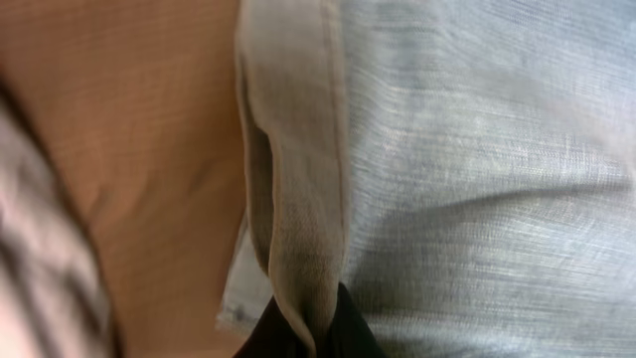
Q: Which is closest to the camera between the surface at <451, 32> and the surface at <563, 265>? Use a full sentence.
A: Between the surface at <451, 32> and the surface at <563, 265>, the one that comes first in depth is the surface at <451, 32>.
Q: In this picture, how far from the camera is the surface at <541, 110>? Use a full sentence.
A: From the viewpoint of this photo, the surface at <541, 110> is 16cm away.
Q: How far away from the viewer does the surface at <341, 62> sit? Use a full sentence.
A: The surface at <341, 62> lies at roughly 16cm from the camera.
Q: The surface at <123, 133> closer than 10cm to the lens? Write 1 for yes and 0 for no.
A: 0
